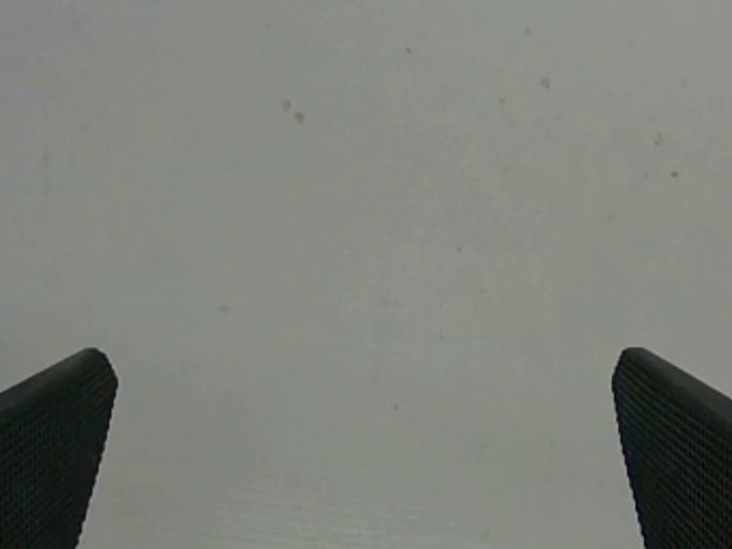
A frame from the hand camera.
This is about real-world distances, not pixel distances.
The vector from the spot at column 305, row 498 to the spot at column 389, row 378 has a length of 7.7 cm.
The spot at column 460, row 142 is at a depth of 52.4 cm.
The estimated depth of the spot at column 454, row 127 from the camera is 52.8 cm.
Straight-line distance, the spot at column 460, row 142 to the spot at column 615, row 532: 24.7 cm.
